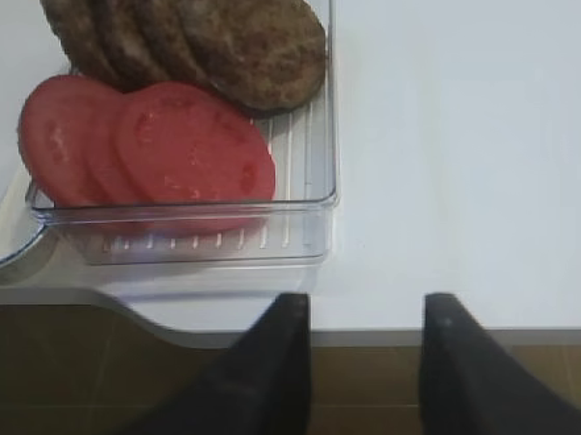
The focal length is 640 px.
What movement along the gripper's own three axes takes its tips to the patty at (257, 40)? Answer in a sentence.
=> Relative to the jaws and in their own frame, the patty at (257, 40) is 5.9 centimetres to the left, 2.3 centimetres up and 26.0 centimetres forward.
